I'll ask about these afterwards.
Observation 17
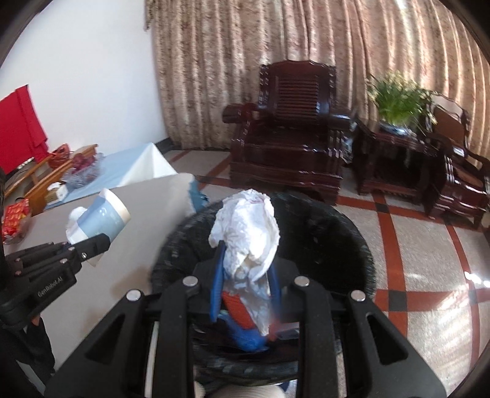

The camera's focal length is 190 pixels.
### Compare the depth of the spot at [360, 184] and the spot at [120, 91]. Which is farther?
the spot at [120, 91]

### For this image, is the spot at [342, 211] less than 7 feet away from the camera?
yep

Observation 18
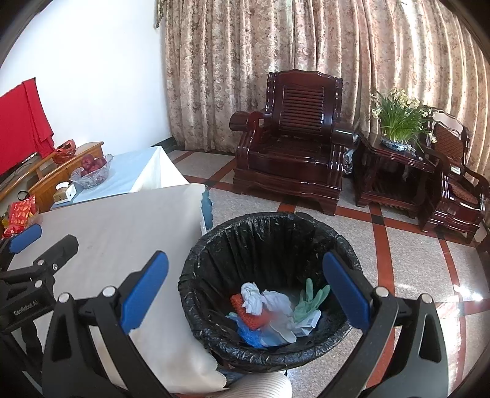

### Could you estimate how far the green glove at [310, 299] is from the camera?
approx. 1.3 feet

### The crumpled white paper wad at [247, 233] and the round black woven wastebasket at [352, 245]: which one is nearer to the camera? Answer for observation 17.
the crumpled white paper wad

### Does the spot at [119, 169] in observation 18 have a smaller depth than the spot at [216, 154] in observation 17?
yep

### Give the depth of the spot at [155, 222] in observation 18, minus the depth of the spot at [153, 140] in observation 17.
-6.2 feet

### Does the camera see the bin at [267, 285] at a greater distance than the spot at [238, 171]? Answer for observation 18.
nope

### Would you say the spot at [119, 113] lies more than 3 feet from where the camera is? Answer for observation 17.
yep

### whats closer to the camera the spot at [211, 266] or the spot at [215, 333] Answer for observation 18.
the spot at [215, 333]

